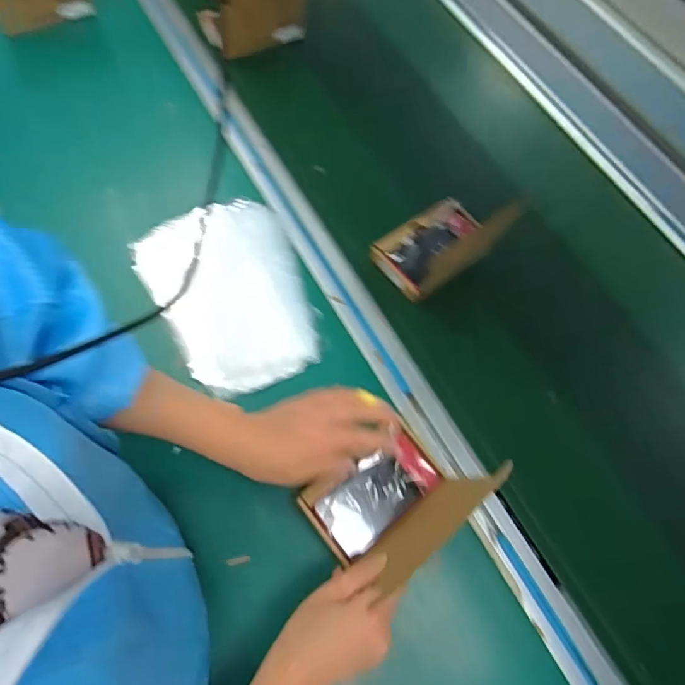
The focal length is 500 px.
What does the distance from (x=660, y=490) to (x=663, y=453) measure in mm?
58

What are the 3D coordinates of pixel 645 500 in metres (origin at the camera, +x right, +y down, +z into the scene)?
(0.465, 0.242, 0.760)

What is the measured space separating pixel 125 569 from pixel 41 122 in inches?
28.38

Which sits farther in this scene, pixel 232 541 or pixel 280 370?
pixel 280 370

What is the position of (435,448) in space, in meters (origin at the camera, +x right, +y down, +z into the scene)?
(0.101, 0.116, 0.539)

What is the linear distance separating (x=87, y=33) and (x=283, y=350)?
607mm

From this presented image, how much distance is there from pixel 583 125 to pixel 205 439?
717 millimetres

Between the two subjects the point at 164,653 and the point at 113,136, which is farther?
the point at 113,136

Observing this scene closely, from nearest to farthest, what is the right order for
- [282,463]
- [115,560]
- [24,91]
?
[115,560], [282,463], [24,91]

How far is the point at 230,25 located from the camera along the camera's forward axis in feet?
2.331

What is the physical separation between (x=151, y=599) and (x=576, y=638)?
41.0 cm

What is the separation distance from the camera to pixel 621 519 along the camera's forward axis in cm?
75.7

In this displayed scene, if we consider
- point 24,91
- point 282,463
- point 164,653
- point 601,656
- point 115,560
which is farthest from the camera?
point 24,91

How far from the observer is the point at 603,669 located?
46.5cm

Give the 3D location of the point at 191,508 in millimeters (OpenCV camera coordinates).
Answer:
(-146, 160, 478)

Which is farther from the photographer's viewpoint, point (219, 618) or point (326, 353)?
point (326, 353)

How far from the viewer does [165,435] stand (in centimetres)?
40.2

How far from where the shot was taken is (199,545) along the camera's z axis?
0.468 meters

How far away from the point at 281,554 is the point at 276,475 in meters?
0.096

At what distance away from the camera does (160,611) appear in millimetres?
282

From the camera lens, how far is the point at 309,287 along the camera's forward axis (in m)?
0.587

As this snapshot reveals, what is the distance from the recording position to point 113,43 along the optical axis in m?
0.751

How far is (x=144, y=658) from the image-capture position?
0.828ft
